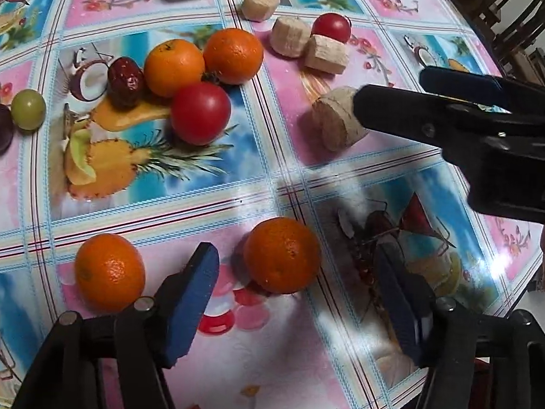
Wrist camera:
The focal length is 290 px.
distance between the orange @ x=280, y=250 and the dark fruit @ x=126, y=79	121 millimetres
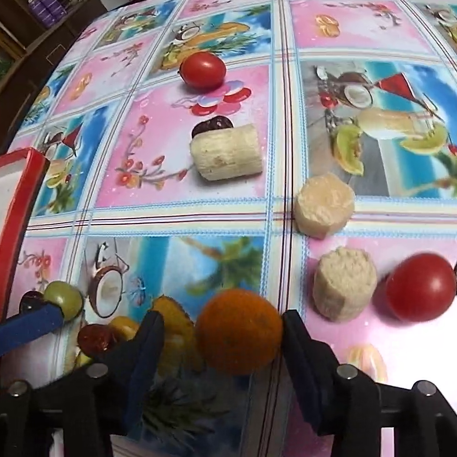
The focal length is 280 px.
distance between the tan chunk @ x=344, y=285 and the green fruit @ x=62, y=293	156 millimetres
